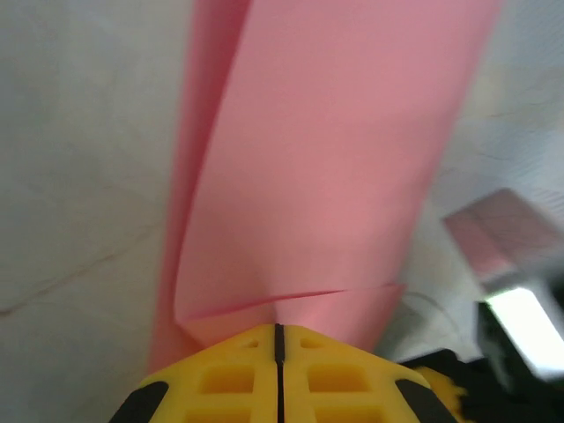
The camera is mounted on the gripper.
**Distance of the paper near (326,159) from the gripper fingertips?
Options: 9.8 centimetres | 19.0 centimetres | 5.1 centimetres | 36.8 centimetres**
5.1 centimetres

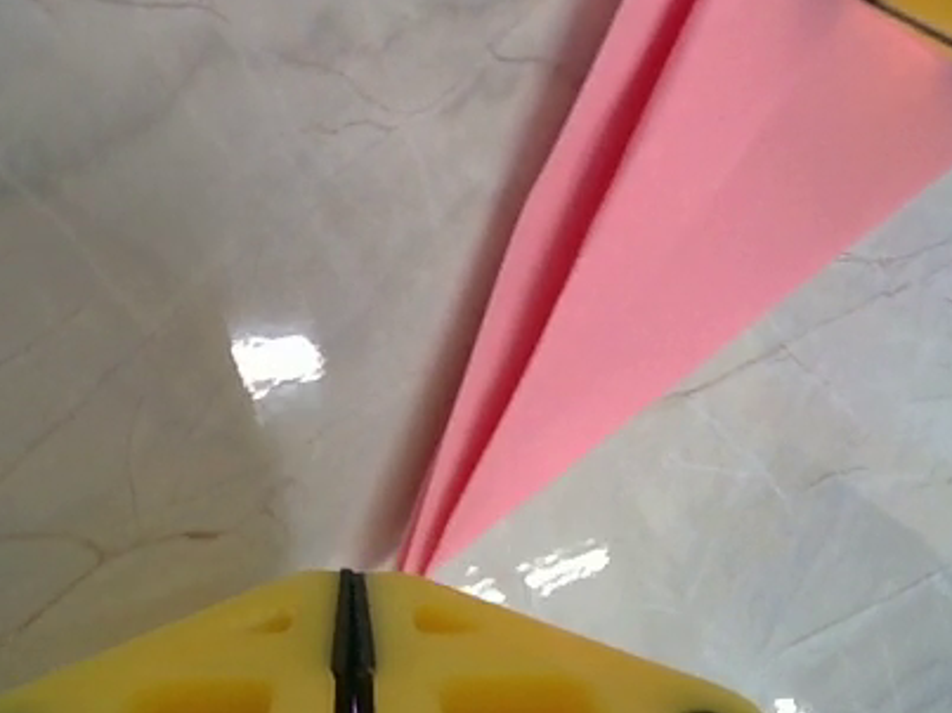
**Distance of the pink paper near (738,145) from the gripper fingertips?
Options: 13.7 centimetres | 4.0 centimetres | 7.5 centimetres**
7.5 centimetres

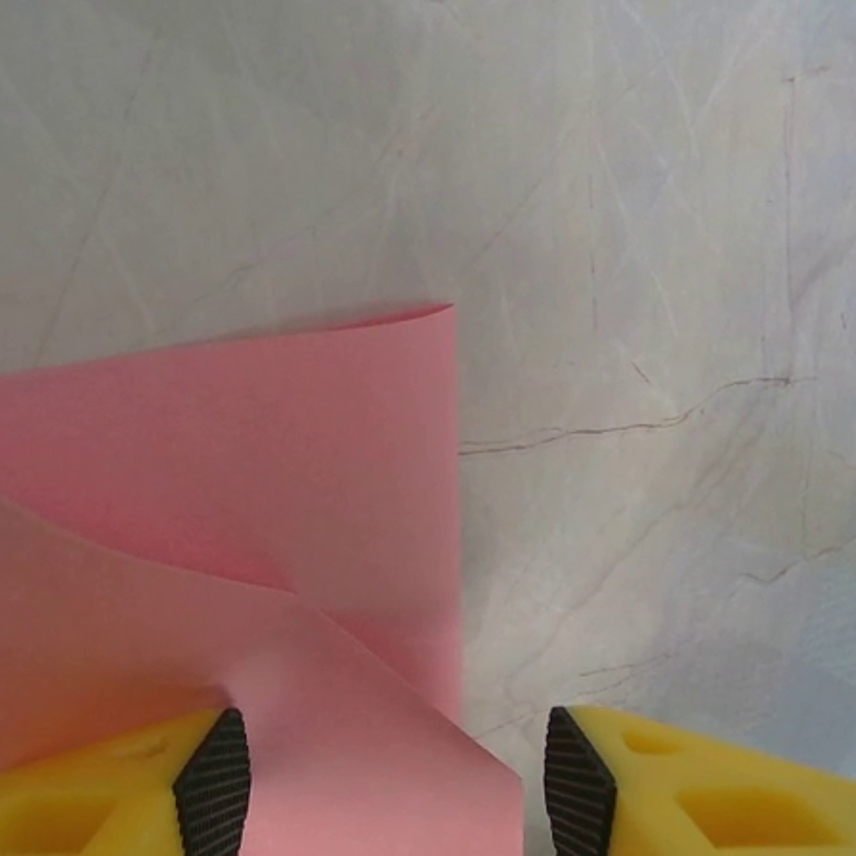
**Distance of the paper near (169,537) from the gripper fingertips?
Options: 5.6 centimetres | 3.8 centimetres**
3.8 centimetres

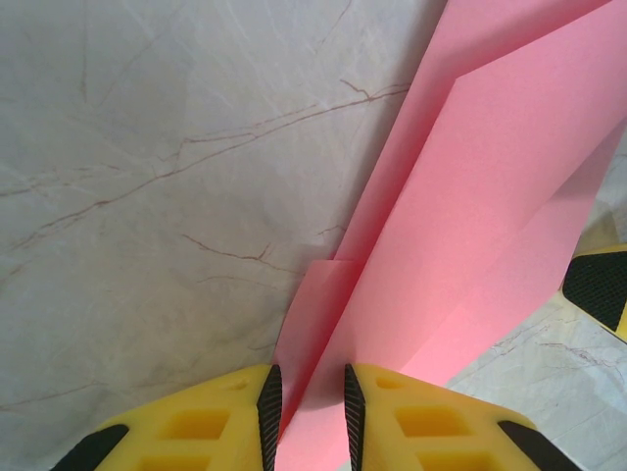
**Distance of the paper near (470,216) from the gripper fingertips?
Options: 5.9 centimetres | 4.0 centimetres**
5.9 centimetres

